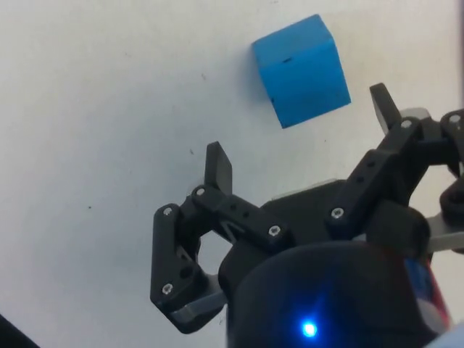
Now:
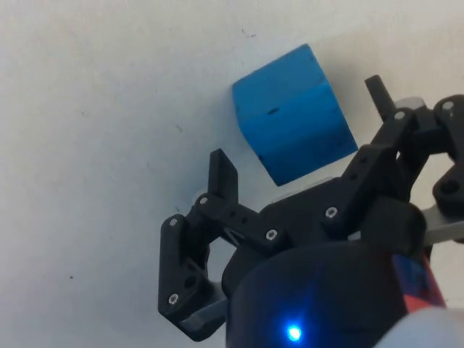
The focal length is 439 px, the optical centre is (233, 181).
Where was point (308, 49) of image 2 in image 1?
[319, 18]
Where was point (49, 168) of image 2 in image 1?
[89, 101]
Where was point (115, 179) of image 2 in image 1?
[143, 117]
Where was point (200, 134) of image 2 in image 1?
[220, 84]
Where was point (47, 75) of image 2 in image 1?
[102, 16]
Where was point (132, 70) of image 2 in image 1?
[172, 20]
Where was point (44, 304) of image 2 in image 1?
[61, 231]
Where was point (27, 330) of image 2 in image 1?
[40, 255]
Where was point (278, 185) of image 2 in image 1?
[283, 127]
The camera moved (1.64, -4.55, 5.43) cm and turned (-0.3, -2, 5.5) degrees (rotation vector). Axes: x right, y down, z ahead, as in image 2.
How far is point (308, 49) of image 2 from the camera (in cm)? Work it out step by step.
Match in image 1: (319, 18)
Lens distortion: small
With the camera's turn undone = (319, 18) rotated by (0.3, 2, -5.5) degrees = (319, 6)
Shift in y = 6 − 49 = -43 px
Pixels from centre = 6 − 181 = -175 px
Depth = (focal length × move down − pixels from centre × move ahead) ÷ shift = (439 × (-4.55) − (-175) × 5.43) ÷ (-43) = (-1997.45 − (-950.25)) ÷ (-43) = -1047.2 ÷ (-43) = 24.4 cm
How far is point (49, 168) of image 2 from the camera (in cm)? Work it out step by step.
Match in image 1: (89, 101)
Lens distortion: small
With the camera's turn undone = (89, 101) rotated by (0.3, 2, -5.5) degrees = (99, 113)
Shift in y = 113 − 168 = -55 px
Pixels from centre = 113 − 181 = -68 px
Depth = (focal length × move down − pixels from centre × move ahead) ÷ shift = (439 × (-4.55) − (-68) × 5.43) ÷ (-55) = (-1997.45 − (-369.24)) ÷ (-55) = -1628.21 ÷ (-55) = 29.6 cm
